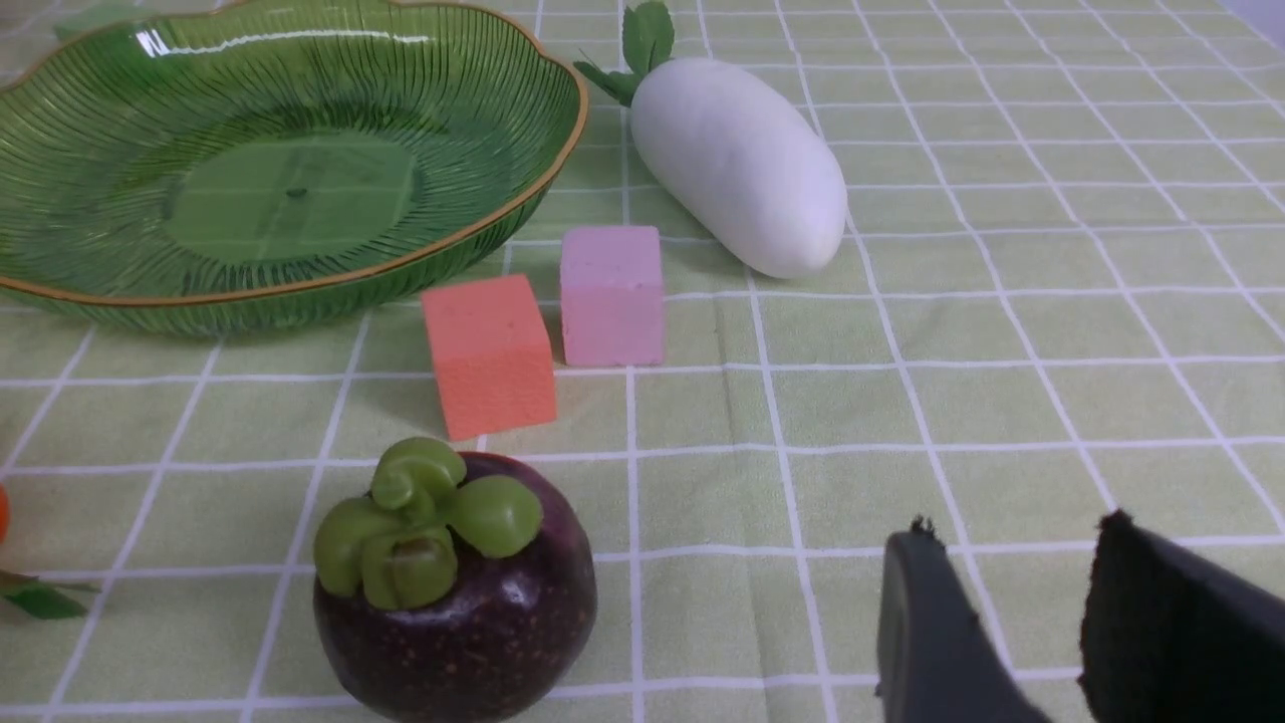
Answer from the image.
To reach where the mangosteen sits, must the matte pink-red cube at x=613, y=282 move closer to the camera or farther from the camera?
A: closer B: farther
-> A
In the robot's view, is the matte pink-red cube at x=613, y=282 wider than 0.06 metres?
A: No B: Yes
-> A
In this photo, would you say the matte pink-red cube at x=613, y=282 is down or up from the mangosteen?
A: down B: up
-> B
